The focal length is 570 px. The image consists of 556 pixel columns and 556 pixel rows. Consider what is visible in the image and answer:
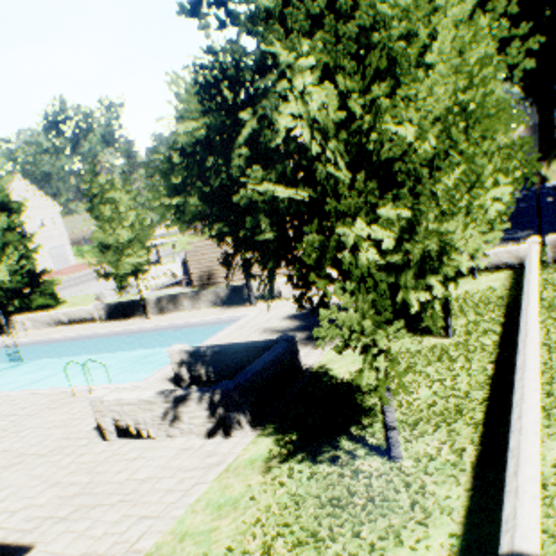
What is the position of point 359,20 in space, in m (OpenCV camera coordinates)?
(0.93, -2.79, 7.18)

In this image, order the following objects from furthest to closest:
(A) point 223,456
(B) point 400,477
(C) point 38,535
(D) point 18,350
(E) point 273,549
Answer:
(D) point 18,350 > (A) point 223,456 > (C) point 38,535 > (B) point 400,477 > (E) point 273,549

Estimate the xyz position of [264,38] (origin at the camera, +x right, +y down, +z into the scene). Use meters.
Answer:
(-0.14, -2.52, 6.98)

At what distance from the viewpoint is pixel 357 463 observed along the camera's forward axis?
8.89 meters

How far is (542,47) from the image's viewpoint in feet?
153

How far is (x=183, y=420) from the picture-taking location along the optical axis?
451 inches

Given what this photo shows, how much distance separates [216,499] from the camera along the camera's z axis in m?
8.67

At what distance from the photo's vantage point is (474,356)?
1282 centimetres

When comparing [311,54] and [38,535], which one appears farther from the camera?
[38,535]

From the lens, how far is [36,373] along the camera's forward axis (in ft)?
91.2

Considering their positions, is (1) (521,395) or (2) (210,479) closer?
(1) (521,395)

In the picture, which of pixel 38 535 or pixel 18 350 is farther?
pixel 18 350

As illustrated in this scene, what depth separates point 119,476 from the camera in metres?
10.3

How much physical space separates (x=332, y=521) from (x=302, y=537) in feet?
1.74

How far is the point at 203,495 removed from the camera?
29.1ft

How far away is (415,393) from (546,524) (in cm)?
504

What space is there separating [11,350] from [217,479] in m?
22.9

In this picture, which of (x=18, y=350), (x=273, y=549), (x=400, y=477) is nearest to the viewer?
(x=273, y=549)

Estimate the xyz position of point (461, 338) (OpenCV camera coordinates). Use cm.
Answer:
(465, 159, 1439)

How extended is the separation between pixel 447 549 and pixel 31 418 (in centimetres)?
1239

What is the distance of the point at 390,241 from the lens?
7334 millimetres

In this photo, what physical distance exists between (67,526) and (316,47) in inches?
306

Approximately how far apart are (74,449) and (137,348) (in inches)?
537
